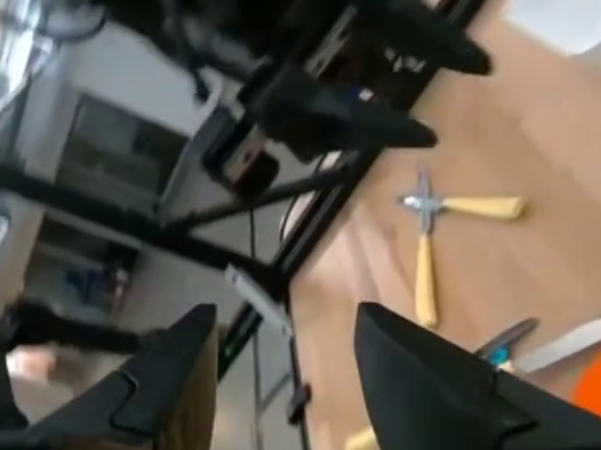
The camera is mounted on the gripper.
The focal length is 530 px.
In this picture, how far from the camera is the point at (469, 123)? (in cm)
About 63.5 cm.
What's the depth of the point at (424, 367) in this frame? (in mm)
About 77 mm.
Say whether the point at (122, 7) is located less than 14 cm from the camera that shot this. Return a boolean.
False
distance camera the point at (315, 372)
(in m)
About 0.736 m.
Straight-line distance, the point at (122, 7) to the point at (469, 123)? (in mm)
About 466 mm.
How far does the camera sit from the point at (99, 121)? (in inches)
About 189.3 in.
